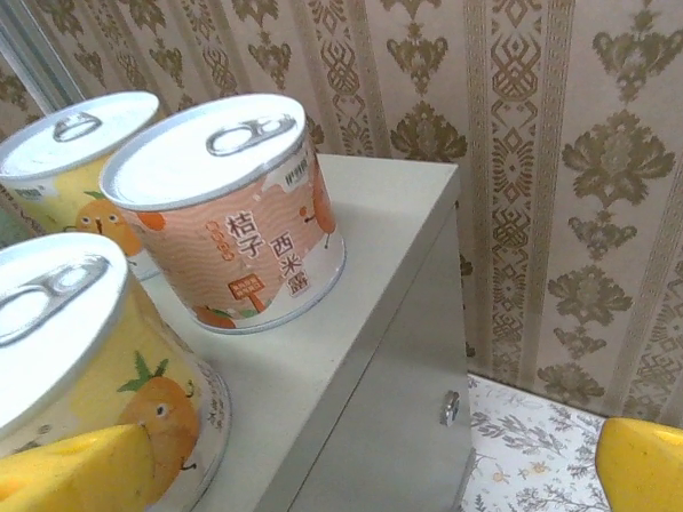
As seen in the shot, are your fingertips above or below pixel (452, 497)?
above
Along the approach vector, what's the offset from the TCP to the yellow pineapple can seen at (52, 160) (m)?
0.119 metres
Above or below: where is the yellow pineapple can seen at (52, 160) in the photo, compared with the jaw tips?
above
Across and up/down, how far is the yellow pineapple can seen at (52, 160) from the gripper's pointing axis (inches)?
left 5.2 inches, up 1.4 inches
